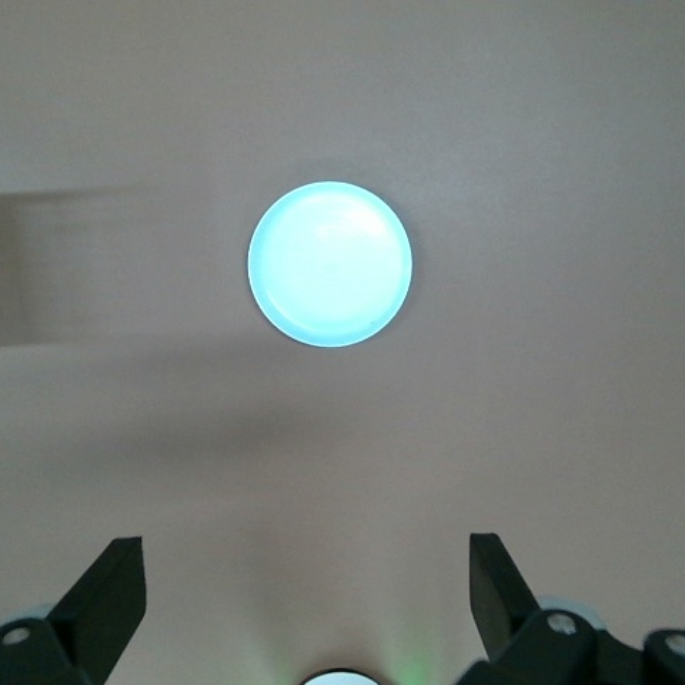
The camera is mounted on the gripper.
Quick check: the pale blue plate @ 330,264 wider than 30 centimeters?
No

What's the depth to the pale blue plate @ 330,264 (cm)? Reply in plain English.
Looks like 63.1 centimeters.

